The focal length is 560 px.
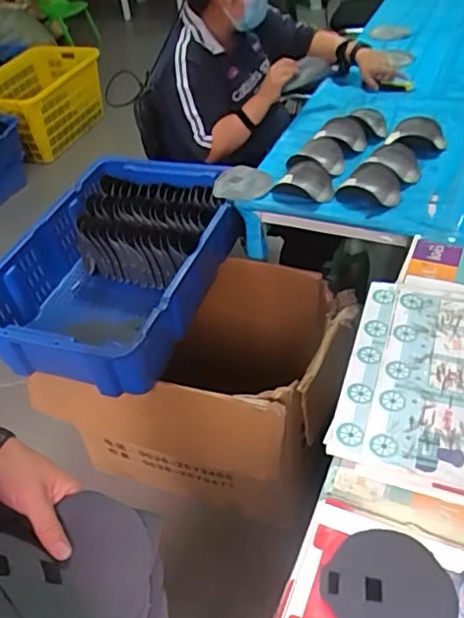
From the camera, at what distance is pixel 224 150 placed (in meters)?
1.804

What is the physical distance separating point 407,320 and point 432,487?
0.333 meters

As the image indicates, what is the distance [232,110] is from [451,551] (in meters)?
1.447

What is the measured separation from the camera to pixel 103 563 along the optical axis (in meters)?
0.482

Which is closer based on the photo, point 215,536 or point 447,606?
point 447,606

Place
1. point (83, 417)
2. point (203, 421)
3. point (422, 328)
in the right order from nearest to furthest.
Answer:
point (422, 328) < point (203, 421) < point (83, 417)

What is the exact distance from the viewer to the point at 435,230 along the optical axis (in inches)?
49.11

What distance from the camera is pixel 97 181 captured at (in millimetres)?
1603

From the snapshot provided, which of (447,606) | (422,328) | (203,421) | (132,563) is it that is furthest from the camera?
(203,421)

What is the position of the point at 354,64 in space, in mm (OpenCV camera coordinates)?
(404, -812, 1938)

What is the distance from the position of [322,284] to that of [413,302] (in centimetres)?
36.3

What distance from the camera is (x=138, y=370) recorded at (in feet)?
3.512

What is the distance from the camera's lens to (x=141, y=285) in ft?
4.580

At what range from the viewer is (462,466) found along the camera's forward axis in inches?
30.98

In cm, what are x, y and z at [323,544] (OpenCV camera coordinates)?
(11.8, 30.4, 71.1)

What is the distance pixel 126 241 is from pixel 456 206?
2.499 feet

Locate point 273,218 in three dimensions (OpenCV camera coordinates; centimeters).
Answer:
(10.0, -21.8, 138.4)

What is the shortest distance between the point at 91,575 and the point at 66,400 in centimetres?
86.2

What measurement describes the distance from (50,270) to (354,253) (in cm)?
126.1

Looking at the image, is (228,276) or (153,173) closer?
(228,276)

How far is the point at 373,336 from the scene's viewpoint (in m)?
0.993

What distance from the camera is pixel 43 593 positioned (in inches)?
17.38

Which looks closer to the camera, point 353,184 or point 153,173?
point 353,184
